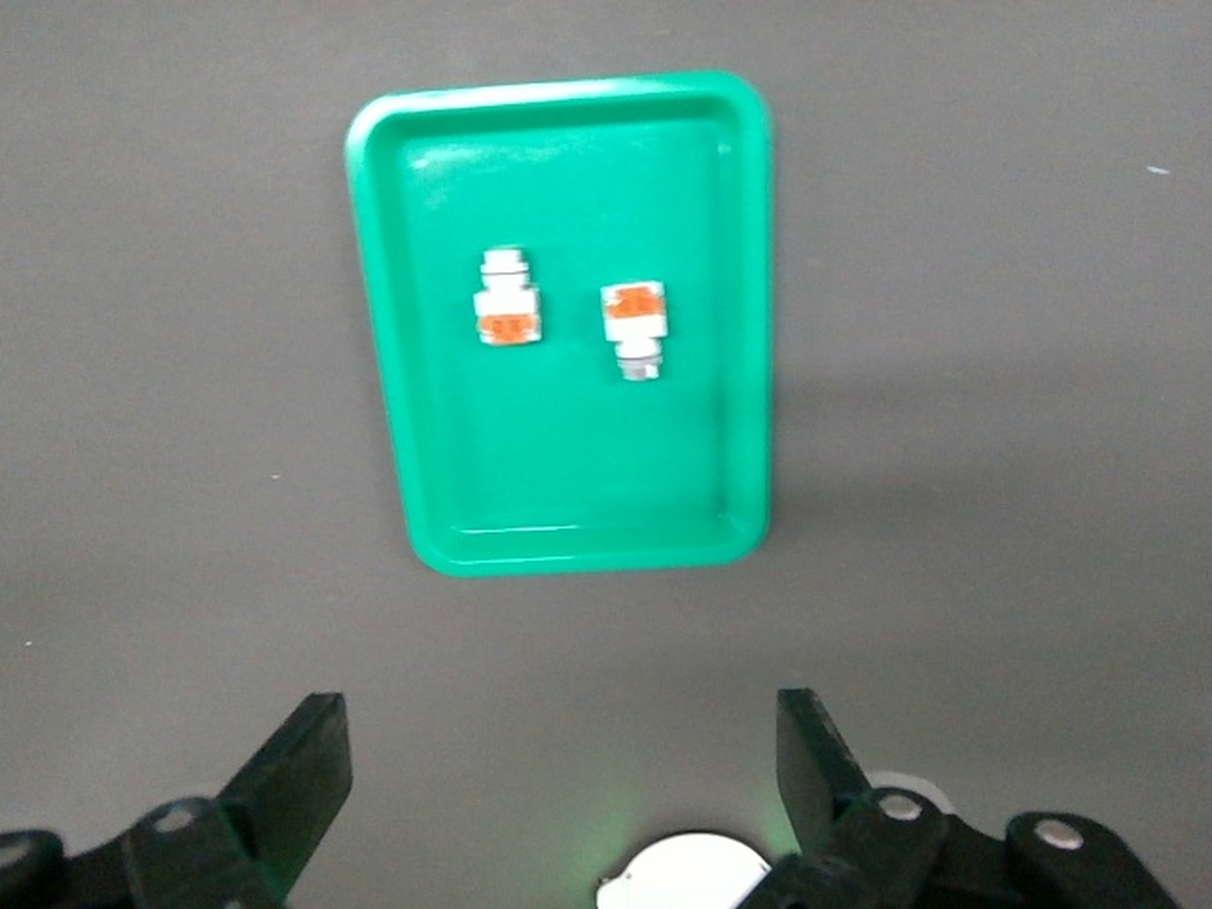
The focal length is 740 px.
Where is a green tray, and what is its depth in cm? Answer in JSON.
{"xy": [540, 463], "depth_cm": 55.3}
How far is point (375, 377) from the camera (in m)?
0.533
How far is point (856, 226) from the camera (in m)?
0.495
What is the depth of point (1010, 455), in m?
0.547
